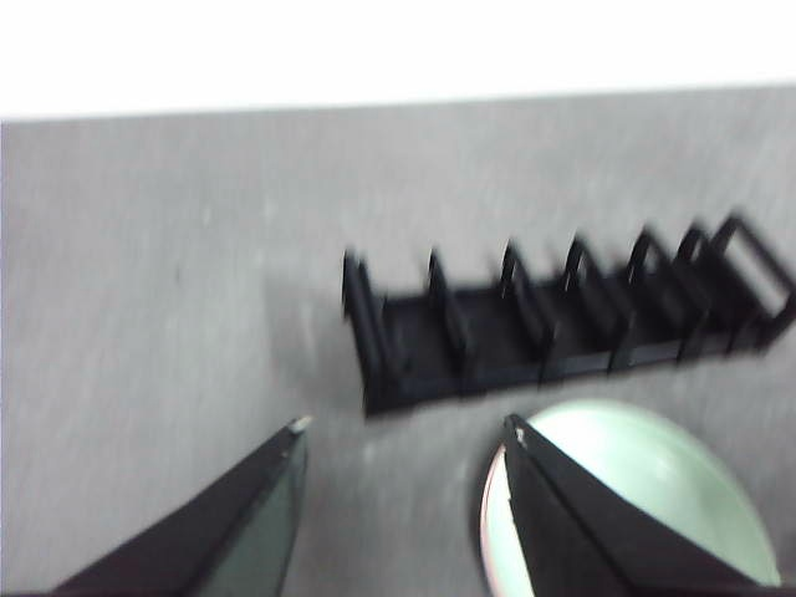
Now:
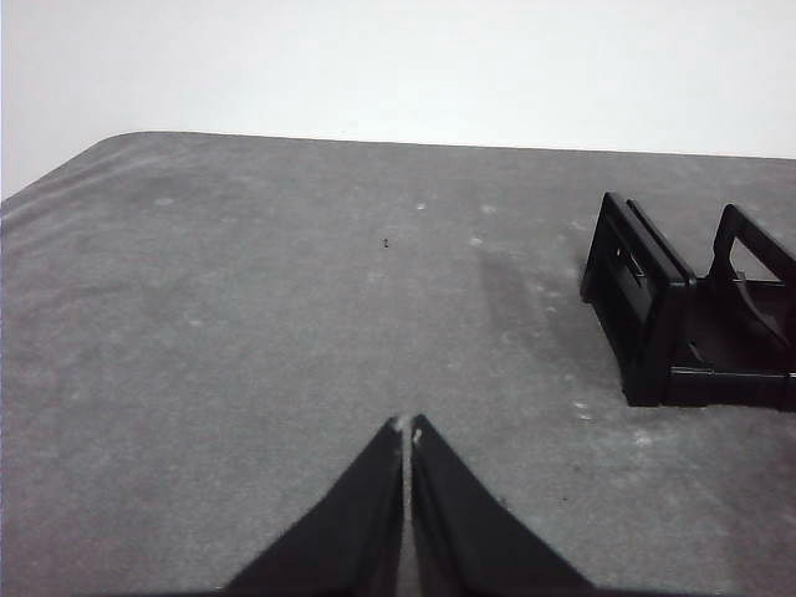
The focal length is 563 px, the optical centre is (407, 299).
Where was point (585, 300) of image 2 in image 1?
[344, 321]
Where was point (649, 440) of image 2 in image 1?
[373, 454]
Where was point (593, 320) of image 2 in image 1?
[350, 341]
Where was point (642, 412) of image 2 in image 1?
[371, 430]
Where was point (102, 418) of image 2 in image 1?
out of view
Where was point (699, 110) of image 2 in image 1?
[457, 61]
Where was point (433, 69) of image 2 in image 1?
[198, 40]
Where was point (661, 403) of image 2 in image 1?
[385, 417]
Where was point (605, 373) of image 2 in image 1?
[351, 397]
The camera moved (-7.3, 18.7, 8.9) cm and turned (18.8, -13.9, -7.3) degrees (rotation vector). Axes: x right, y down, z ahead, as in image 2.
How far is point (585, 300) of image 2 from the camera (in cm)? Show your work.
Match in image 1: (344, 321)
Lens distortion: small
Corrected for the turn = (344, 321) rotated by (-18.8, 13.9, 7.3) degrees = (468, 516)
Shift in y = 516 - 300 = 216 px
Pixels from centre = 516 - 299 = 217 px
Depth = (focal length * move down - pixels from centre * move ahead) / shift = (563 * 18.7 - 217 * 8.9) / 216 = (10528.1 - 1931.3) / 216 = 8596.8 / 216 = 39.8 cm
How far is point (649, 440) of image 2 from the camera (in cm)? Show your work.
Match in image 1: (373, 454)
Lens distortion: small
Corrected for the turn = (373, 454) rotated by (-18.8, 13.9, 7.3) degrees = (481, 688)
Shift in y = 688 - 440 = 248 px
Pixels from centre = 688 - 299 = 389 px
Depth = (focal length * move down - pixels from centre * move ahead) / shift = (563 * 18.7 - 389 * 8.9) / 248 = (10528.1 - 3462.1) / 248 = 7066 / 248 = 28.5 cm
